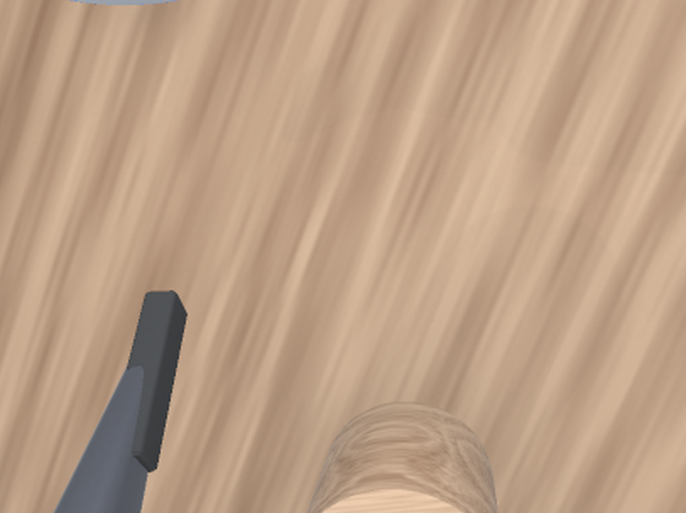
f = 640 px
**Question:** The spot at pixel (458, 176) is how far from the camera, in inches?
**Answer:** approximately 5.2 inches

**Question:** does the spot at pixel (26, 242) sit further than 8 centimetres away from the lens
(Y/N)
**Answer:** Y

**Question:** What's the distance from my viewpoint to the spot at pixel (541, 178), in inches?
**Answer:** approximately 5.1 inches

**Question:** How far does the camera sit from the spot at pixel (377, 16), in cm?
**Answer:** approximately 12.7 centimetres

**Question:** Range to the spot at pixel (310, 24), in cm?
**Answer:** approximately 13.0 centimetres

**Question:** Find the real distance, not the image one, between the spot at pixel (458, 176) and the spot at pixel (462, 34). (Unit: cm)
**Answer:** approximately 2.9 centimetres

